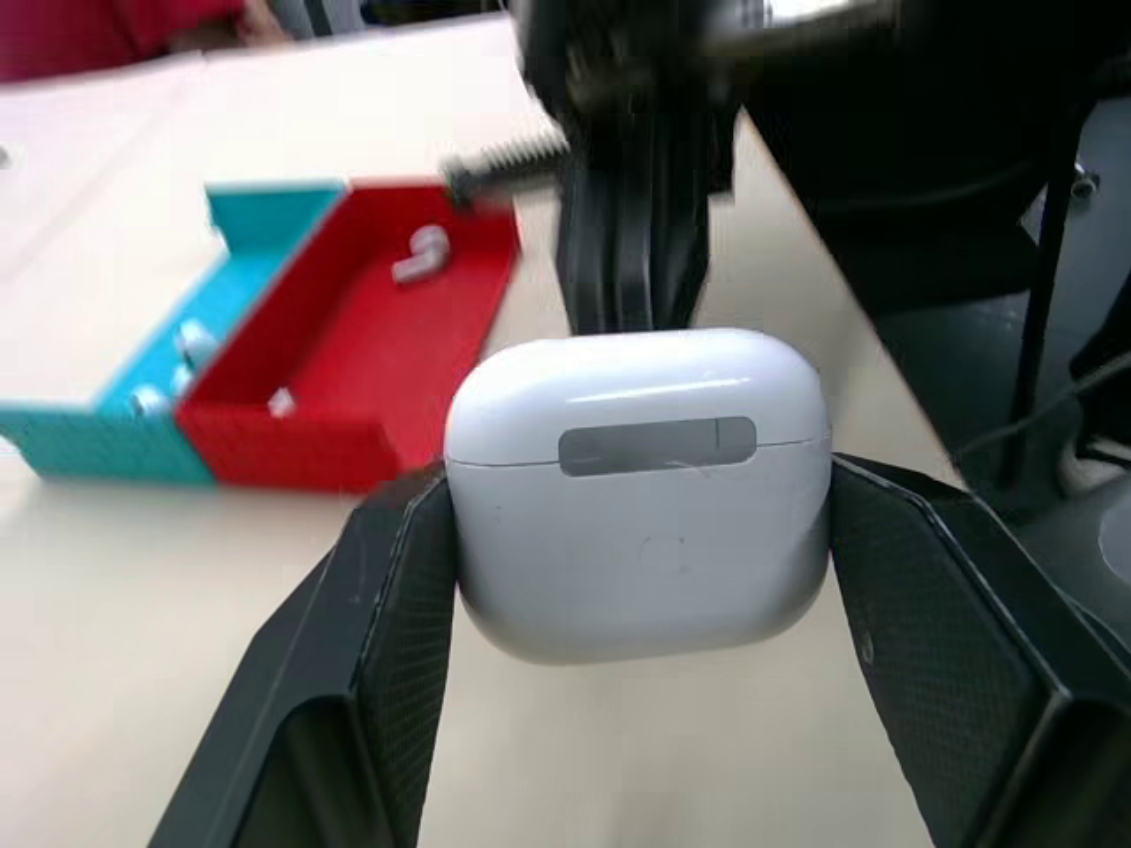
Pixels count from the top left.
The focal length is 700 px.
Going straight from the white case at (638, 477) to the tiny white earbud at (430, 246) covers 30 centimetres.
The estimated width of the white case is 5 centimetres.
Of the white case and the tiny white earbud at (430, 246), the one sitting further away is the tiny white earbud.
